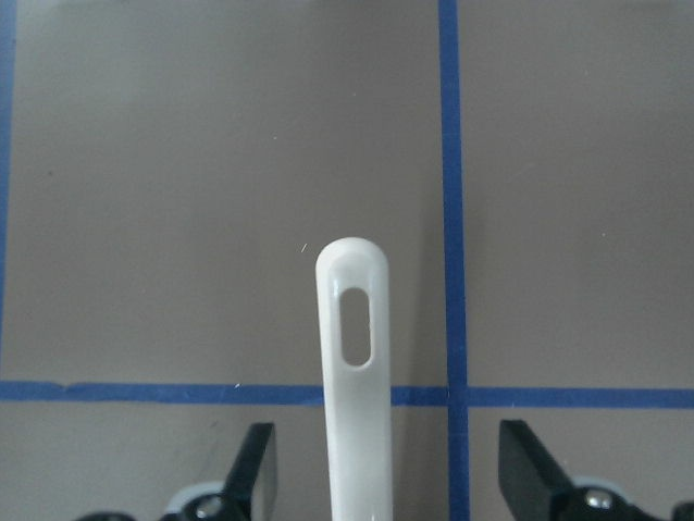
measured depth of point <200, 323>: 254 millimetres
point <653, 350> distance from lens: 246 millimetres
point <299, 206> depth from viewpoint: 258 millimetres
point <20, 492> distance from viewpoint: 249 millimetres
